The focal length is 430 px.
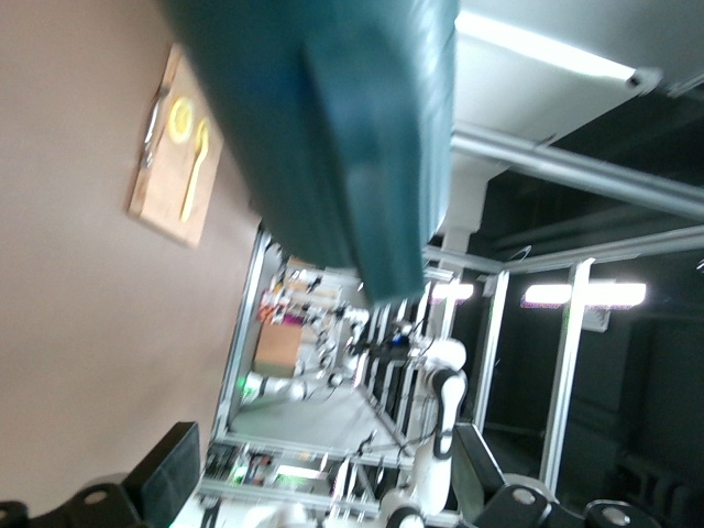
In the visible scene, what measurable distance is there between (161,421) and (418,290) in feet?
3.054

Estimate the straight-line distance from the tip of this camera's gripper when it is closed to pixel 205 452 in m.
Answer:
1.631

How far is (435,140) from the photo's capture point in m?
0.132

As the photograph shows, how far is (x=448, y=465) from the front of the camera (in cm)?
116.9

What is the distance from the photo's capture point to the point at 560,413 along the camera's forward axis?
137.1cm

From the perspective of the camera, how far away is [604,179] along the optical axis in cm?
80.3

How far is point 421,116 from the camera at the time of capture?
0.123 m

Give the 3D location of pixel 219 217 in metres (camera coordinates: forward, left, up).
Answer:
(1.052, 0.337, 0.127)

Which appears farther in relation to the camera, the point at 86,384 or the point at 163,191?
the point at 163,191

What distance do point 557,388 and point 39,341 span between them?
1441 mm

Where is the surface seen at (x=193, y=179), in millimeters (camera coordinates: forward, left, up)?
(720, 276, 150)

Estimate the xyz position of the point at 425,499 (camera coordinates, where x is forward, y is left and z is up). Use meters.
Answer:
(1.157, -0.190, -0.633)

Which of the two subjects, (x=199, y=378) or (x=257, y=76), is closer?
(x=257, y=76)

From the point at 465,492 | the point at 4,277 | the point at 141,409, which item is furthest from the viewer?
the point at 141,409

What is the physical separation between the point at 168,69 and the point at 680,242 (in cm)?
123.3

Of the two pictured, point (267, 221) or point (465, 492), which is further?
point (267, 221)

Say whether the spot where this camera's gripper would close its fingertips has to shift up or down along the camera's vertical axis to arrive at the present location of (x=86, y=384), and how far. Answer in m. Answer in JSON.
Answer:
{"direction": "down", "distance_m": 0.082}

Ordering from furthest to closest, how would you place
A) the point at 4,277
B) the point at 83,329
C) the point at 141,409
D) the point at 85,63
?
the point at 141,409
the point at 83,329
the point at 85,63
the point at 4,277

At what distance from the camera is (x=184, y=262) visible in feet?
2.765

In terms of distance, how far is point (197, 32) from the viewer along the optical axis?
112 mm

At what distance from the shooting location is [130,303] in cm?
61.2

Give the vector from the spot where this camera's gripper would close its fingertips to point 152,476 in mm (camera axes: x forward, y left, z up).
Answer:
(-50, 45, 6)

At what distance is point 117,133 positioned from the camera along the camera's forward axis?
0.475 meters

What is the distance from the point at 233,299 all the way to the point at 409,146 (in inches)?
59.71

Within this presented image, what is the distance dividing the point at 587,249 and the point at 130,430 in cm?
140.7

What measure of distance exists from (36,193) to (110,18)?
0.637 ft

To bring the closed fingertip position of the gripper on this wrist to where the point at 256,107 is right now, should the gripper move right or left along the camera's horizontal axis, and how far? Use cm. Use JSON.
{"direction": "left", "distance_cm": 1.8}
